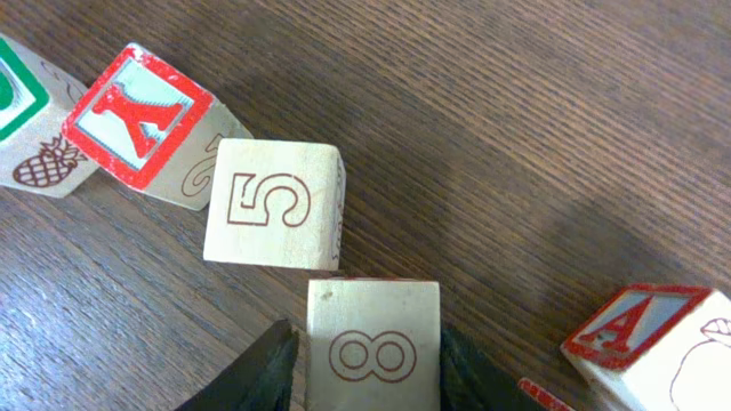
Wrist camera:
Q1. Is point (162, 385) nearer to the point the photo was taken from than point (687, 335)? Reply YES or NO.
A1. NO

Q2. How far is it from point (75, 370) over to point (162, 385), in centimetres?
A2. 2.8

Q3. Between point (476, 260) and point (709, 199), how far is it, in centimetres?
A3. 7.6

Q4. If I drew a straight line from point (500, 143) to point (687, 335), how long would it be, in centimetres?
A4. 6.9

